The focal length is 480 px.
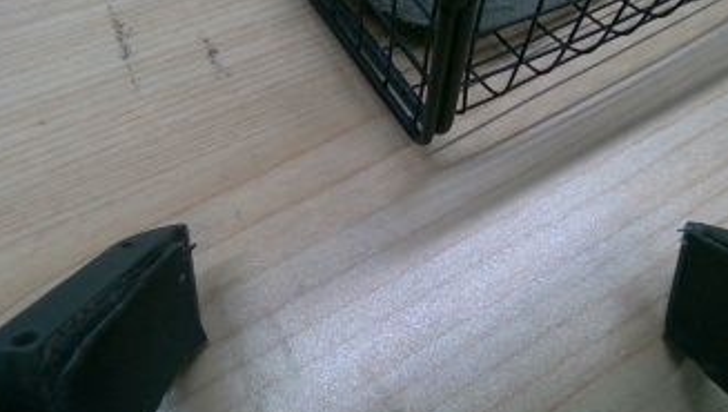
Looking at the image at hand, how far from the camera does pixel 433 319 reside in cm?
9.8

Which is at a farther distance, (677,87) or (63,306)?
(677,87)

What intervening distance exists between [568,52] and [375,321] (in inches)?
3.55

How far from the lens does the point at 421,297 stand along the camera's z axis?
101mm

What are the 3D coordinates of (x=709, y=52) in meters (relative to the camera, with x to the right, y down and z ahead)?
(0.094, -0.042, 0.128)

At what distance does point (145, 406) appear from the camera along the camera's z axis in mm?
71

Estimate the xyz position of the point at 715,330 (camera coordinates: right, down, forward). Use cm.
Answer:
(5.7, 2.0, 7.5)

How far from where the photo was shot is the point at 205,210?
4.42 inches

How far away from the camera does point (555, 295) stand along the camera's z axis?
3.92 inches

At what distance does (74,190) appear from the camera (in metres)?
0.116

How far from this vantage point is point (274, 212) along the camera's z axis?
111 millimetres

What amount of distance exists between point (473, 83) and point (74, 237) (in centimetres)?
10.1

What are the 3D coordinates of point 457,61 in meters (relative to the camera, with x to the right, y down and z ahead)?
(0.016, -0.025, 0.083)

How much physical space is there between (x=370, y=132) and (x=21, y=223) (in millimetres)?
83

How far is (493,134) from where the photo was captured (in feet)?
0.389

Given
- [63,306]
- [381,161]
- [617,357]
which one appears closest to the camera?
[63,306]

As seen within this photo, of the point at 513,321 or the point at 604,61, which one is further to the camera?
the point at 604,61

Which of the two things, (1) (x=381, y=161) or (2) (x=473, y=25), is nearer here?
(2) (x=473, y=25)

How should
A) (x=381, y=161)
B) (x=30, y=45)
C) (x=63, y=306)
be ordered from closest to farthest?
1. (x=63, y=306)
2. (x=381, y=161)
3. (x=30, y=45)

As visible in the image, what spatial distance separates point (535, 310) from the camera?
9.8 cm

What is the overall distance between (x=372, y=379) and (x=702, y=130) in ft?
0.330

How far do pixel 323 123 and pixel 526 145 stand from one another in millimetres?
50
